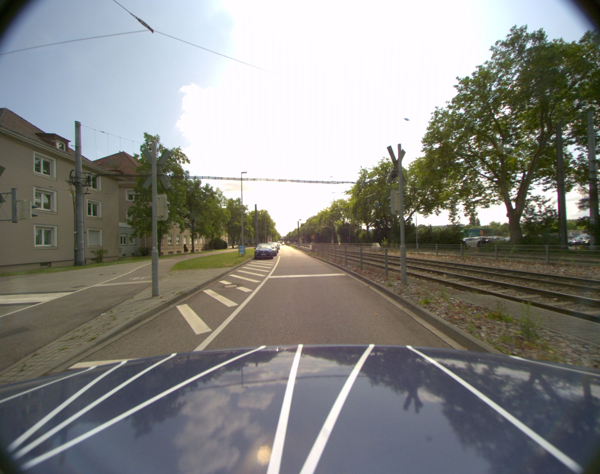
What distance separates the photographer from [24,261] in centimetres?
1593

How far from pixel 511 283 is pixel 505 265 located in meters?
5.79

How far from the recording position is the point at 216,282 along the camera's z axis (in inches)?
358

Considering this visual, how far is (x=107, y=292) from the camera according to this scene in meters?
7.63

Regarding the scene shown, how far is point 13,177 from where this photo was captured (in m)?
15.4

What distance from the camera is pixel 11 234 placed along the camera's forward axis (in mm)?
15277

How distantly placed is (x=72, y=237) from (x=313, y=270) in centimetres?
2319

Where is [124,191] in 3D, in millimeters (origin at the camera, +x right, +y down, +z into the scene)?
(-28774, -7822, 34296)

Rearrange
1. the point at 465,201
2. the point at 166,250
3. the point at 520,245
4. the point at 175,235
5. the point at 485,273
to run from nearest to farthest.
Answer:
the point at 485,273, the point at 520,245, the point at 465,201, the point at 166,250, the point at 175,235

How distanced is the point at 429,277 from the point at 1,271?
2764cm

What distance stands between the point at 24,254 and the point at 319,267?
73.2 ft

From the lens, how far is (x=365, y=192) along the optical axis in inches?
1692

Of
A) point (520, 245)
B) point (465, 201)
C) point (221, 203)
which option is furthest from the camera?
point (221, 203)

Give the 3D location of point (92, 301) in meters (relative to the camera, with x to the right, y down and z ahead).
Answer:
(-6.31, 1.89, 6.38)

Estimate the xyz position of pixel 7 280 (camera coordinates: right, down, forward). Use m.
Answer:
(-15.59, 2.16, 11.17)

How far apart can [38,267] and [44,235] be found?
2.70m

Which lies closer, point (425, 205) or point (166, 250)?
point (425, 205)

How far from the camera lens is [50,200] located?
18.7 m

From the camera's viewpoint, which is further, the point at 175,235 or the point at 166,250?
the point at 175,235

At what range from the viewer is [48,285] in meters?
9.35

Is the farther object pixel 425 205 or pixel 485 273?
pixel 425 205

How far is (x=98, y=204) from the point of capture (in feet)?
74.9

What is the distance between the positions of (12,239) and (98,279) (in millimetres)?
11968
